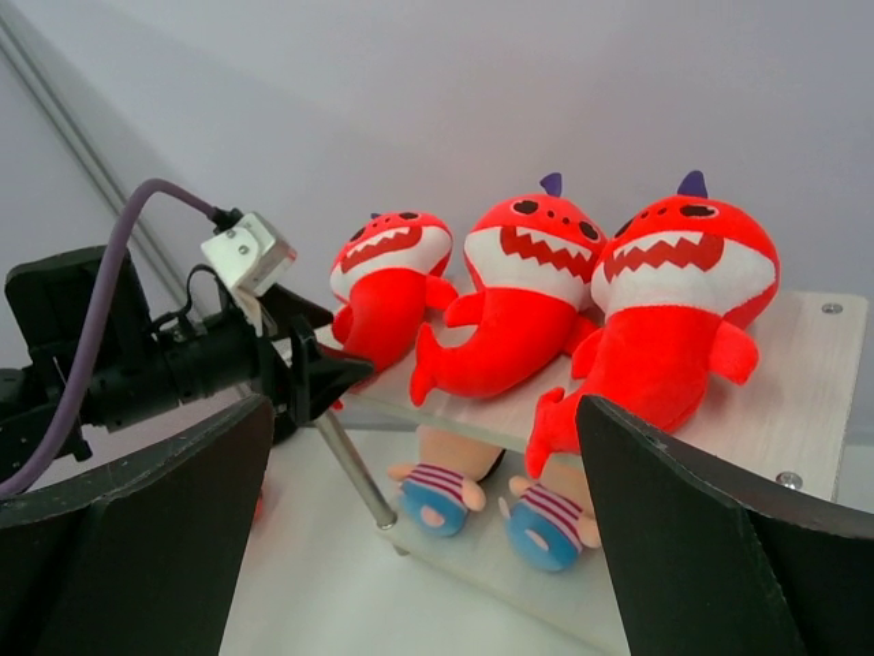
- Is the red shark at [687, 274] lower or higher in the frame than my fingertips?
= higher
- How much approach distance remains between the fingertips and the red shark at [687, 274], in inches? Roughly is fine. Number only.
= 6
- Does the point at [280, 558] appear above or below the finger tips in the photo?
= below
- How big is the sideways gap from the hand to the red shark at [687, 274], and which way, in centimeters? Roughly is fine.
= right 16
